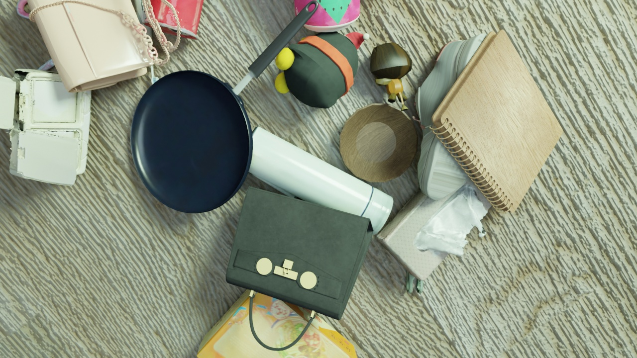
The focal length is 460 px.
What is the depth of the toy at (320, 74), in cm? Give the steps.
Edges: (275, 63), (358, 63)
True size parallel to the image plane ≈ 11.5 cm
Size in the image = 358 − 275 = 83 px
Depth = focal length × true size ÷ size in the image = 460 × 11.5 ÷ 83 = 63.7 cm
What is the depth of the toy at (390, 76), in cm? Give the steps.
Edges: (394, 42), (388, 101)
True size parallel to the image plane ≈ 8.6 cm
Size in the image = √((394 − 388)² + (101 − 42)²) = 59 px
Depth = focal length × true size ÷ size in the image = 460 × 8.6 ÷ 59 = 67.1 cm
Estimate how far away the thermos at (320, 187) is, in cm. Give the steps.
Edges: (252, 148), (387, 219)
True size parallel to the image plane ≈ 22.4 cm
Size in the image = √((387 − 252)² + (219 − 148)²) = 153 px
Depth = focal length × true size ÷ size in the image = 460 × 22.4 ÷ 153 = 67.3 cm
